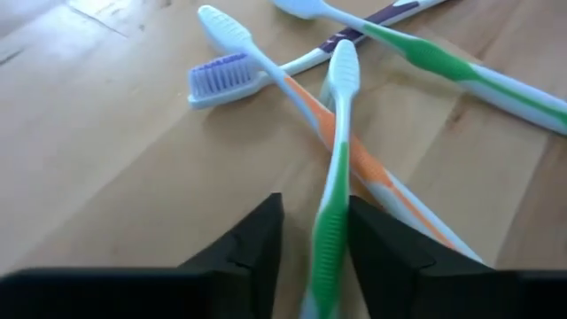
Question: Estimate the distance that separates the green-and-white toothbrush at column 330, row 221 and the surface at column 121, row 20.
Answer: 12.4 cm

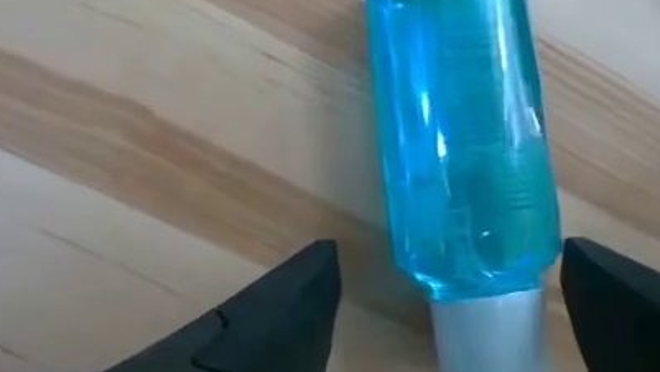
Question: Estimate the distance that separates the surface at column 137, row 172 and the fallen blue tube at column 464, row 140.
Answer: 5.7 cm

